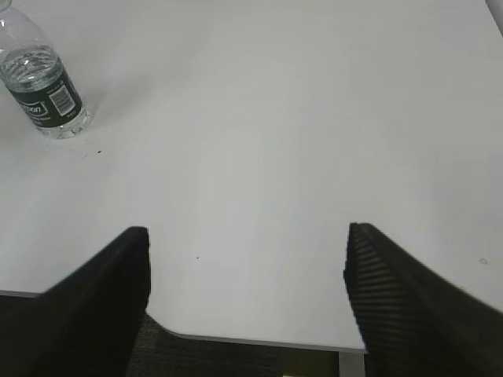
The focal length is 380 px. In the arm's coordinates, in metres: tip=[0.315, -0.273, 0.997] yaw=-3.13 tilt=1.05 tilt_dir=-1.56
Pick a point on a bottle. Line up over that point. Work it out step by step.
Bottle: at (42, 82)
Spot straight below the gripper: (243, 376)
Error right in the image ≈ -0.204 m
Error up in the image ≈ 0.260 m
Image right, in the arm's axes = (cos(yaw), sin(yaw)) = (cos(-3.13), sin(-3.13)) = (-1.000, -0.012)
Image up, in the arm's axes = (-sin(yaw), cos(yaw)) = (0.012, -1.000)
Move = error right * image right + error up * image up = -0.204 * (-1.000, -0.012) + 0.260 * (0.012, -1.000) = (0.207, -0.258) m
New position = tip + move = (0.315, -0.273) + (0.207, -0.258) = (0.522, -0.531) m
Length of the move = sqrt(0.207^2 + (-0.258)^2) = 0.331 m
Already lined up (within 0.02 m)? 0.331 >= 0.02, so no
